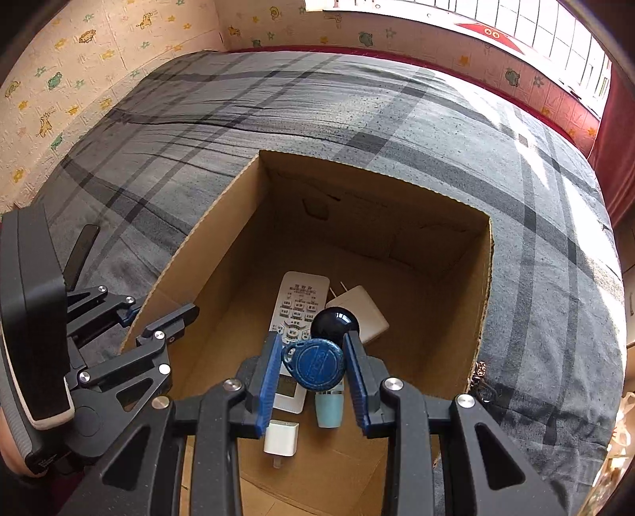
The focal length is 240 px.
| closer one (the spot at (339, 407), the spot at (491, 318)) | The spot at (339, 407). |
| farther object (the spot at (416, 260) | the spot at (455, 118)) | The spot at (455, 118). |
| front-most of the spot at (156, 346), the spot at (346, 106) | The spot at (156, 346). |
